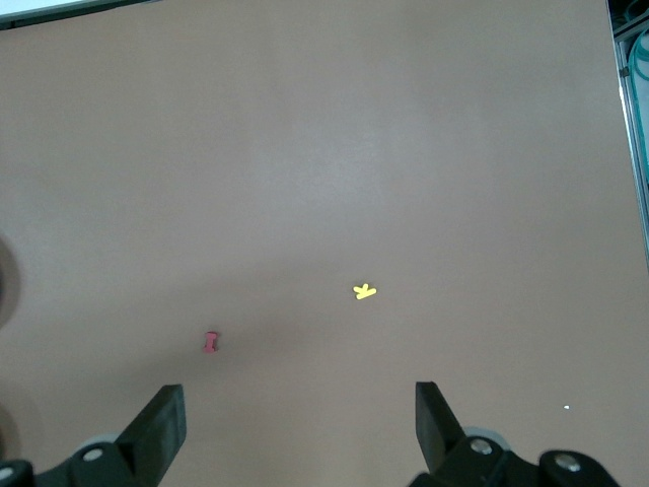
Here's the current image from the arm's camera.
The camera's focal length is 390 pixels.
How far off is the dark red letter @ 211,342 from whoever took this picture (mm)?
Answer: 618 mm
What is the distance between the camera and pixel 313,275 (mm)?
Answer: 629 mm
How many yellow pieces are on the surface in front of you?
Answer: There is one yellow piece.
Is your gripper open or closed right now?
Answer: It is open.
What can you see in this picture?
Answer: I see a plain greyish-beige surface with a small yellow piece and a small red piece on it, and two black gripper fingers at the bottom edge.
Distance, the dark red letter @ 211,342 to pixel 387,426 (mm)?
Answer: 327 mm
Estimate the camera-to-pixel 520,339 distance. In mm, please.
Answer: 670 mm
